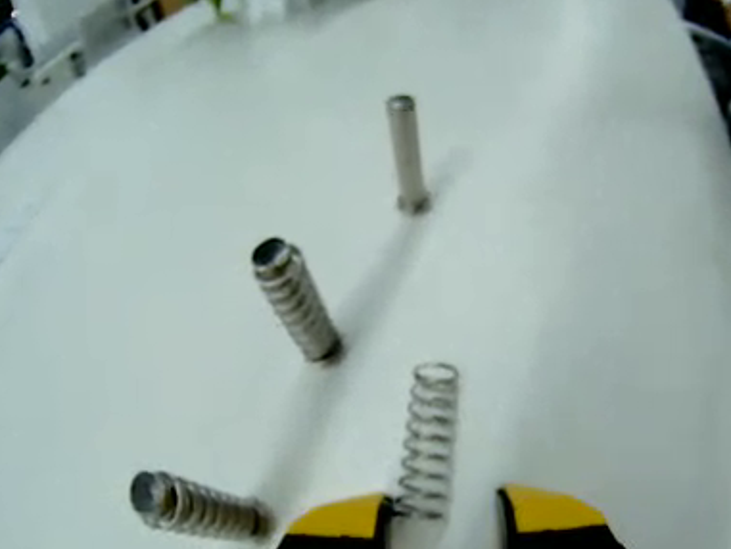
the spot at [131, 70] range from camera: 57.1 centimetres
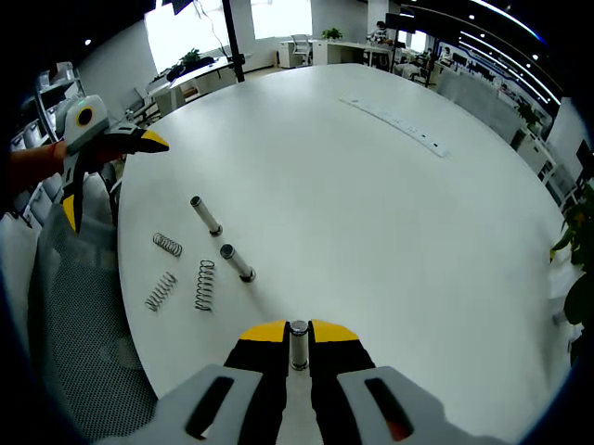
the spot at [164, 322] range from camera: 16.5 centimetres
